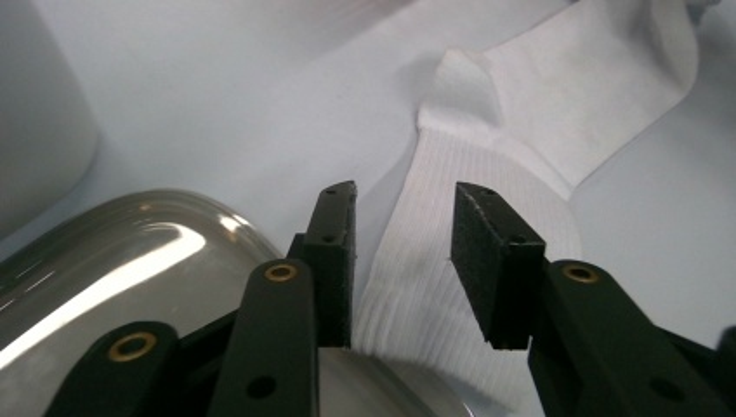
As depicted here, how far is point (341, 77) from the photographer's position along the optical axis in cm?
16.5

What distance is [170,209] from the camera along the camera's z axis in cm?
12.5

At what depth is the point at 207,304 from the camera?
119 millimetres

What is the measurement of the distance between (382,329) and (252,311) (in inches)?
3.11

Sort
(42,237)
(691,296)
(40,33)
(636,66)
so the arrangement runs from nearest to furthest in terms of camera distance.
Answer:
1. (40,33)
2. (42,237)
3. (691,296)
4. (636,66)

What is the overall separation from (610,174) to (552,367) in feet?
0.510

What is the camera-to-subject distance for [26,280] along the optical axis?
0.353 feet

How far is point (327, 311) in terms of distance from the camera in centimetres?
7.8

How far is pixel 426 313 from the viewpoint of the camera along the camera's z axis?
0.455ft

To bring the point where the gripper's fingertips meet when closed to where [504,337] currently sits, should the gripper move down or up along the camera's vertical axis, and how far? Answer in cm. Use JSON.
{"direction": "down", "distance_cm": 2.6}

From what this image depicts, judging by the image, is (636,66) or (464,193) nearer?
(464,193)

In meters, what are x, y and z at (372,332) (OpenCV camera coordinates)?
(0.001, 0.043, 0.131)

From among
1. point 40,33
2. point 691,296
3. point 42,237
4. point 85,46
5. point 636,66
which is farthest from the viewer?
point 636,66

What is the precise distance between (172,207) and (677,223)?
23.2 centimetres

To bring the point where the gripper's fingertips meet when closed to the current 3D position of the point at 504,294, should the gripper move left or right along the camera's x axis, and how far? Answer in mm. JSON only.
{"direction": "right", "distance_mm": 18}

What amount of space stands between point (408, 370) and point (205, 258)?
0.078 m

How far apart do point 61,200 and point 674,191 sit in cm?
27.0

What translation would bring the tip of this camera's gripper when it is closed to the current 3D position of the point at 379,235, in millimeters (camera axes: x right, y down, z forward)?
(-6, 8, 33)

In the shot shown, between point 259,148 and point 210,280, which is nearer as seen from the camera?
point 210,280

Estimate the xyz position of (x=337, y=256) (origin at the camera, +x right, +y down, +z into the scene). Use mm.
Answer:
(-6, 9, 76)

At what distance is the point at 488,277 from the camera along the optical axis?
0.265ft

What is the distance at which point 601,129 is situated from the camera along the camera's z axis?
19.8cm

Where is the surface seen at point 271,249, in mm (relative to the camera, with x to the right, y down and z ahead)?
(-33, 14, 131)

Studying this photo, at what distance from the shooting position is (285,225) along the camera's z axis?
0.136m

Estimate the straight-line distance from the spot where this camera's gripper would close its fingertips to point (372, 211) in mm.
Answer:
37

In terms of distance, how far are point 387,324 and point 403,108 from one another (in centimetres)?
9.3

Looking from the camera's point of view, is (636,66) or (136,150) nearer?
(136,150)
